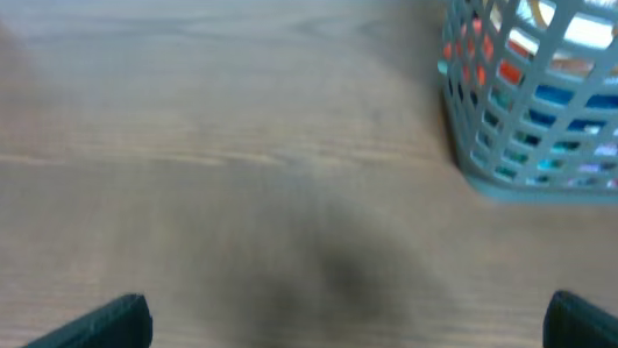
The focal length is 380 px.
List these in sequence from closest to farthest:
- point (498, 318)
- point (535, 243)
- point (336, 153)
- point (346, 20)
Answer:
point (498, 318) → point (535, 243) → point (336, 153) → point (346, 20)

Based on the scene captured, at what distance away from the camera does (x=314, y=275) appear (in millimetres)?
313

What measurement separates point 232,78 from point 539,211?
0.374 metres

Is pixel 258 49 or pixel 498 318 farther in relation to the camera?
pixel 258 49

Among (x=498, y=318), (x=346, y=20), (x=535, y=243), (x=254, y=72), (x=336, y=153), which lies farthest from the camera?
(x=346, y=20)

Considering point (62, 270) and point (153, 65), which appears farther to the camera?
point (153, 65)

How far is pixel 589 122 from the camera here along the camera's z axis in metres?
0.249

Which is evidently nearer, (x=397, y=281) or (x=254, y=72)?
(x=397, y=281)

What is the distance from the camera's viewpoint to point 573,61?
0.708 feet

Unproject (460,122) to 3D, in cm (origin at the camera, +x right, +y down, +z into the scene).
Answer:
(14.1, -4.8, 34.6)

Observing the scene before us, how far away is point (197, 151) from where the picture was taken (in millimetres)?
404

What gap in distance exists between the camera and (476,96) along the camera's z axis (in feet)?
0.962

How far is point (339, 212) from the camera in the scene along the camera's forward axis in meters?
0.351

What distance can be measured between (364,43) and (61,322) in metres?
0.455

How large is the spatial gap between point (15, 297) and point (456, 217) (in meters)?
0.379

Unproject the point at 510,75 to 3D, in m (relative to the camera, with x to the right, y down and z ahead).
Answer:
(0.138, -0.068, 0.252)

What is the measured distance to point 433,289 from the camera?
301 millimetres

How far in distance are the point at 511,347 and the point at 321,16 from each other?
1.588 ft

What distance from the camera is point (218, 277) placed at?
0.315m

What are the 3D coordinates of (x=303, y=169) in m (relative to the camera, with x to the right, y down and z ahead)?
(-0.005, -0.005, 0.384)

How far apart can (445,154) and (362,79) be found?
0.146 m

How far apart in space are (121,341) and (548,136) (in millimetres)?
280

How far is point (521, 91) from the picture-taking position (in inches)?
9.49
